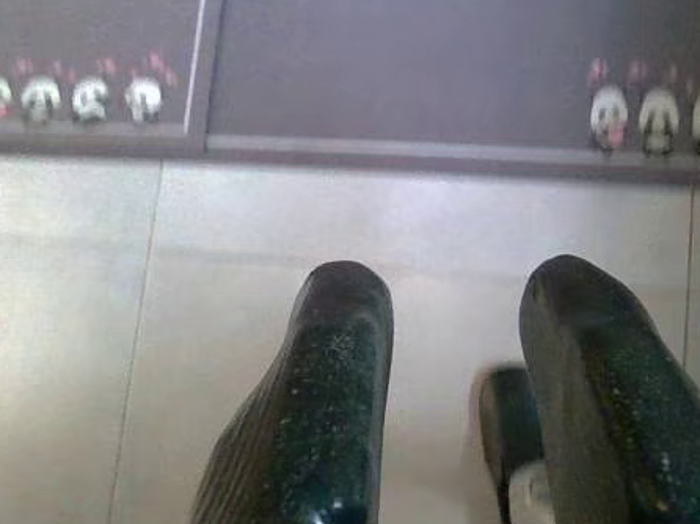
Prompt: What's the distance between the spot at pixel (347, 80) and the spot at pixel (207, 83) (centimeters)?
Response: Approx. 15.2 centimeters.

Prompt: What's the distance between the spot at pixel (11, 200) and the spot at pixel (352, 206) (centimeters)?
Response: Approx. 38.5 centimeters.

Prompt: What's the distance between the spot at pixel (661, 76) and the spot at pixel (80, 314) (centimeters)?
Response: Approx. 64.7 centimeters.

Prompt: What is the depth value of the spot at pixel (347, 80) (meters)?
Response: Approx. 0.658 meters.

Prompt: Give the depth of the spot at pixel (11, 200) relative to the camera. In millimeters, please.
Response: Approx. 735 millimeters.

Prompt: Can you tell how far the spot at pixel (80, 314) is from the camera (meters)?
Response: Approx. 0.702 meters.

